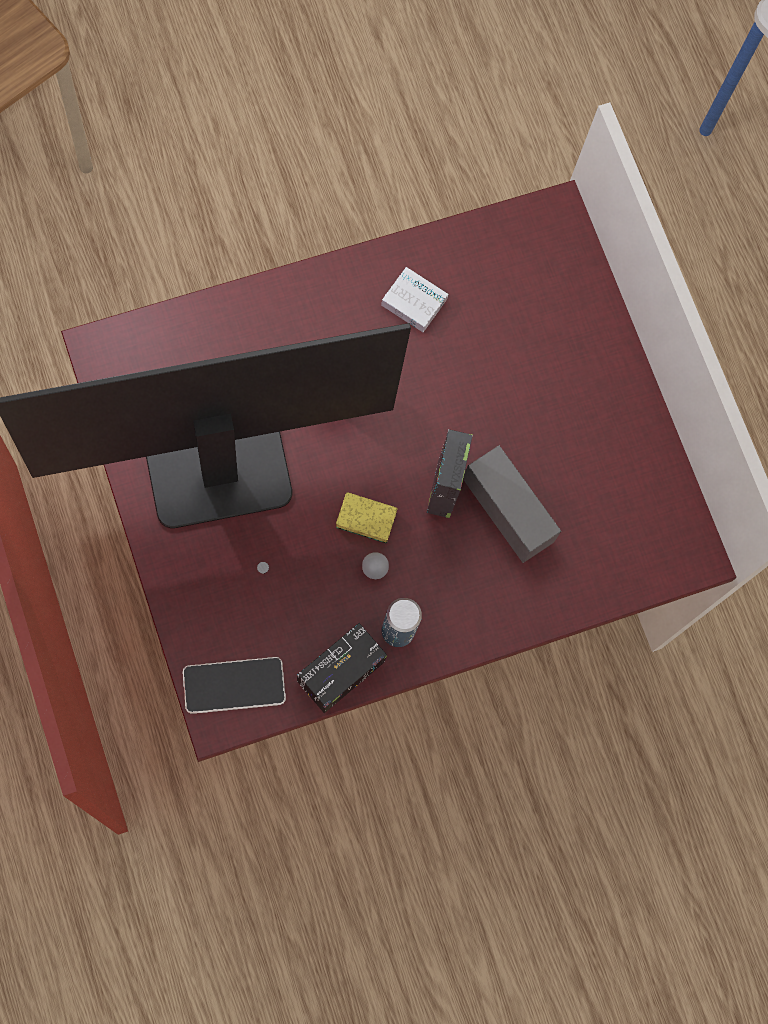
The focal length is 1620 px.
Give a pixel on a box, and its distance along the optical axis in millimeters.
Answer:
(341,667), 2472 millimeters

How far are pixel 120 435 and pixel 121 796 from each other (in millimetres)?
1003

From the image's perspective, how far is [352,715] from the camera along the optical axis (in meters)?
3.157

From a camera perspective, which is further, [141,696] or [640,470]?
[141,696]

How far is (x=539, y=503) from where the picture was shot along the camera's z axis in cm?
255.4

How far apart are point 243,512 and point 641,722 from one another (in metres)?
1.035

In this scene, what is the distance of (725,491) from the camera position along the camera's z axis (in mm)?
2551

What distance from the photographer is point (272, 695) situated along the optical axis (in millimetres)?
2517

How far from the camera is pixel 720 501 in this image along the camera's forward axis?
8.487ft

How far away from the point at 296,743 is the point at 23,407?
1.194m

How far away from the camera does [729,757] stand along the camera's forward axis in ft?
10.444

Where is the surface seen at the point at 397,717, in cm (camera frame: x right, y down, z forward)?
(2.6, 40.2, 316.2)

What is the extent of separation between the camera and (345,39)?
3.541m

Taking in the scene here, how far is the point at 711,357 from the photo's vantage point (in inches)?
97.06

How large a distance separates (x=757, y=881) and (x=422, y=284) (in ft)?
4.416

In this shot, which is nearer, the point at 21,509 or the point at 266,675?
the point at 266,675

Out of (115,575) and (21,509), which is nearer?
(21,509)

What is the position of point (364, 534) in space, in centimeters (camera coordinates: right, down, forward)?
(-3.1, 3.6, 258.6)

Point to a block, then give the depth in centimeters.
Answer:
(511,504), 255.0 centimeters
